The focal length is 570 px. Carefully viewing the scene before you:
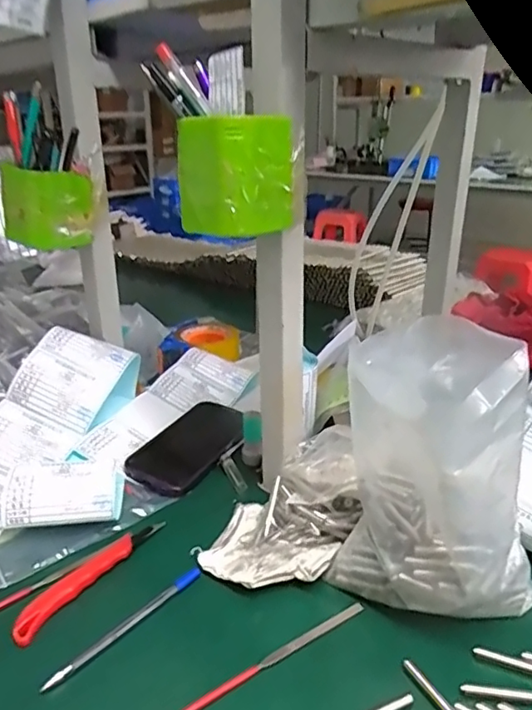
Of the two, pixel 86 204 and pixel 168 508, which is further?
pixel 86 204

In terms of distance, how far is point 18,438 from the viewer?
623mm

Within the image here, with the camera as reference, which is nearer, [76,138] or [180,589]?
[180,589]

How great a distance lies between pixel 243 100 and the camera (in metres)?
0.444

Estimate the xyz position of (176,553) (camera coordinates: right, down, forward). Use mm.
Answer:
(-79, 176, 505)

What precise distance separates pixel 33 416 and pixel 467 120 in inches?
24.13

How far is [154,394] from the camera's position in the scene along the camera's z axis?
29.22 inches

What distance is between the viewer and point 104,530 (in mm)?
541

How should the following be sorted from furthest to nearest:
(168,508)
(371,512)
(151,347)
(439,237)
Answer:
(151,347), (439,237), (168,508), (371,512)

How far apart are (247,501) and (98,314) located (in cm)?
34.5

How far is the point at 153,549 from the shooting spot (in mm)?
515

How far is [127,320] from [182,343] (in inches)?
3.41

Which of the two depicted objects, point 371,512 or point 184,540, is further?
point 184,540

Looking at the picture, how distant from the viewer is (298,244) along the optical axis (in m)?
0.484

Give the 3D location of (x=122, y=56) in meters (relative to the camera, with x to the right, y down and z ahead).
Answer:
(-0.169, -0.351, 0.668)

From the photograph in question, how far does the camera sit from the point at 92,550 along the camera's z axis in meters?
0.517

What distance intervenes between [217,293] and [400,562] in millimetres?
1080

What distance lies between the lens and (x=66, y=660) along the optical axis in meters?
0.409

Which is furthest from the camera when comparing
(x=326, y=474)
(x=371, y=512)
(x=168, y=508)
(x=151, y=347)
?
(x=151, y=347)

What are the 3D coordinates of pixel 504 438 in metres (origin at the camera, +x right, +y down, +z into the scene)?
(0.155, 0.054, 0.369)

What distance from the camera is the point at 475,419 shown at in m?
0.342

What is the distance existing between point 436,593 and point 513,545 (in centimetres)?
7.0

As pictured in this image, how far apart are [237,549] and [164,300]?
114.3 cm
